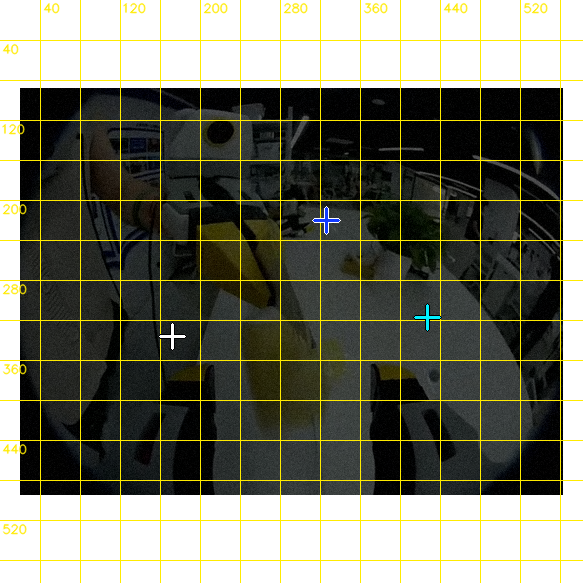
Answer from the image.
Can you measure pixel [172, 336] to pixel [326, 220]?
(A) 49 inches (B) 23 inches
(A)
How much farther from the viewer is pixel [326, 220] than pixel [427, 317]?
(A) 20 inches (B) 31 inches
(B)
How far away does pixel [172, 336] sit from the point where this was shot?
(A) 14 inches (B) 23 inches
(A)
